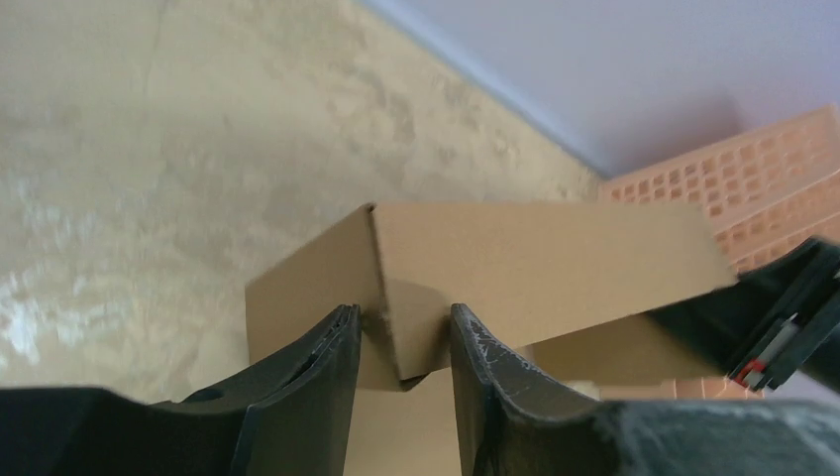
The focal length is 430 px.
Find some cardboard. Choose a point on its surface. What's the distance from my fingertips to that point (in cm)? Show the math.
Where the fingertips would meet: pixel (403, 314), depth: about 14.8 cm
Cardboard: pixel (555, 268), depth: about 18.4 cm
Ahead = object depth - fingertip depth = 18.4 - 14.8 = 3.6 cm
Right of the fingertips: about 6.3 cm
Down from the fingertips: about -1.4 cm
Straight-line distance = sqrt(ahead^2 + right^2 + down^2) = sqrt(3.6^2 + 6.3^2 + (-1.4)^2) = 7.4 cm
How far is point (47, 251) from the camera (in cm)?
22.2
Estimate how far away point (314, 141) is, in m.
0.346
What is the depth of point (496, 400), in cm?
7.0
